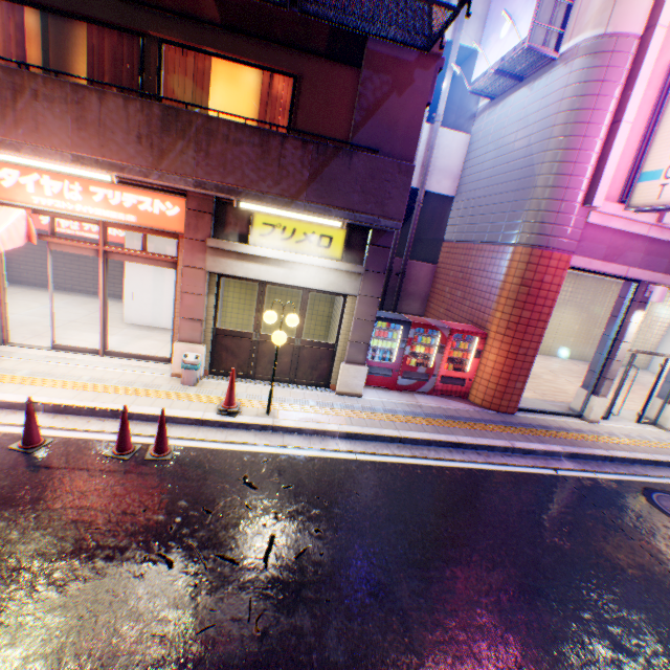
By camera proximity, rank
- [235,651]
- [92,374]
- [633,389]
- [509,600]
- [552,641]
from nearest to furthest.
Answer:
1. [235,651]
2. [552,641]
3. [509,600]
4. [92,374]
5. [633,389]

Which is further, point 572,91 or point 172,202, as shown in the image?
point 572,91

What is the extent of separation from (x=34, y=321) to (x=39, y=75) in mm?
6883

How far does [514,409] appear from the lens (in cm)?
947

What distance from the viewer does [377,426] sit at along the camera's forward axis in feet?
24.5

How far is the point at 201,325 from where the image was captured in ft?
25.4

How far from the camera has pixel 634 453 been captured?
8.53 metres

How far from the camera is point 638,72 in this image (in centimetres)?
707

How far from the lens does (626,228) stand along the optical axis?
8266mm

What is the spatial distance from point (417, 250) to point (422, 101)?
366 inches

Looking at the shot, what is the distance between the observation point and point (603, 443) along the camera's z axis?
8.79 metres

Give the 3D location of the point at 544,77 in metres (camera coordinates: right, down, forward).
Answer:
(5.36, -6.56, 8.55)

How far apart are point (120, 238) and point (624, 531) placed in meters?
16.5

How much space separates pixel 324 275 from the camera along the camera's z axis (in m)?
7.74

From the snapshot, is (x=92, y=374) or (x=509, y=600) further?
(x=92, y=374)

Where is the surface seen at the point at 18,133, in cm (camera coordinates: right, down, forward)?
(-523, -333, 554)

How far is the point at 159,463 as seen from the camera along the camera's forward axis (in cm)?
546

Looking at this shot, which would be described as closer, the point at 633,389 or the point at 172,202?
the point at 172,202

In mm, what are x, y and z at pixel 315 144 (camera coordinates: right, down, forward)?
(-356, -3490, 6152)

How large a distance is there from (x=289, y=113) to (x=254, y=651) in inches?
346

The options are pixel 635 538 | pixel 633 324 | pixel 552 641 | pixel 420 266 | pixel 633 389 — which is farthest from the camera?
pixel 633 389

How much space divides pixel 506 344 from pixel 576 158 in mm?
4655

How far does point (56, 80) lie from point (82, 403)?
547 centimetres
